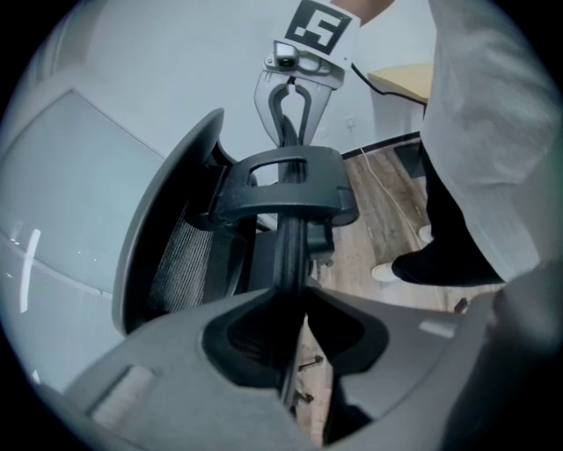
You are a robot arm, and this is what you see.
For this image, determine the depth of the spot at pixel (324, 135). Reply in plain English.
Looking through the camera, the spot at pixel (324, 135) is about 92.7cm away.
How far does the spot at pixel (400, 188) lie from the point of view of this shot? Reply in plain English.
The spot at pixel (400, 188) is at a depth of 78.6cm.
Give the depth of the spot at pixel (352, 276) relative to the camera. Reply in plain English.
The distance between the lens and the spot at pixel (352, 276) is 78.4cm.
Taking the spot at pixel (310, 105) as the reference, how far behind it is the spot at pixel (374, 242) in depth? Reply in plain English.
Relative to the camera, the spot at pixel (374, 242) is deeper than the spot at pixel (310, 105) by 64.0cm.
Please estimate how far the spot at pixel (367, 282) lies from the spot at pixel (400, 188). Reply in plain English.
Taking depth into account, the spot at pixel (367, 282) and the spot at pixel (400, 188) are 72.4cm apart.
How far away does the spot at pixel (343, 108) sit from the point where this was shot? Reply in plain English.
In this image, the depth of the spot at pixel (343, 108) is roughly 72.5cm.
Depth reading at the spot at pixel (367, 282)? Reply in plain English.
The distance from the camera to the spot at pixel (367, 282) is 71.7cm.
